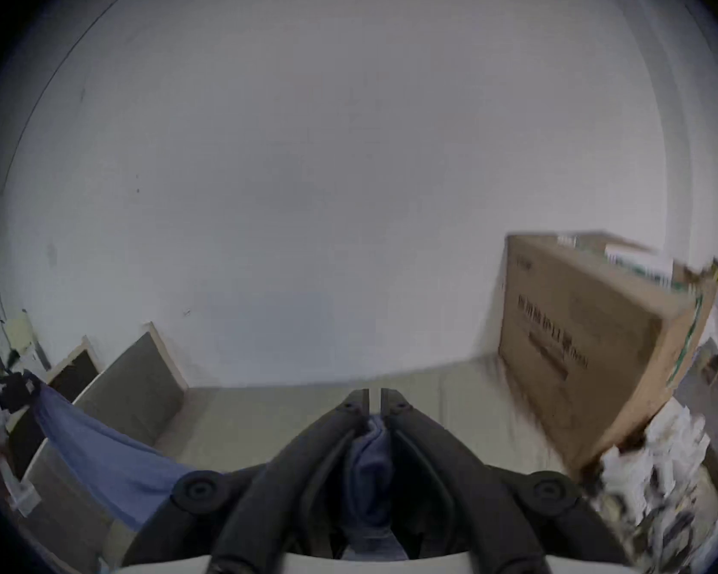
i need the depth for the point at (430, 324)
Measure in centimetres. I'd estimate 86.4 cm.
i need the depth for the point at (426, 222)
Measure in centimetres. I'd estimate 73.1 cm.
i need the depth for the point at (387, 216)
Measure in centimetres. I'd estimate 72.9 cm.
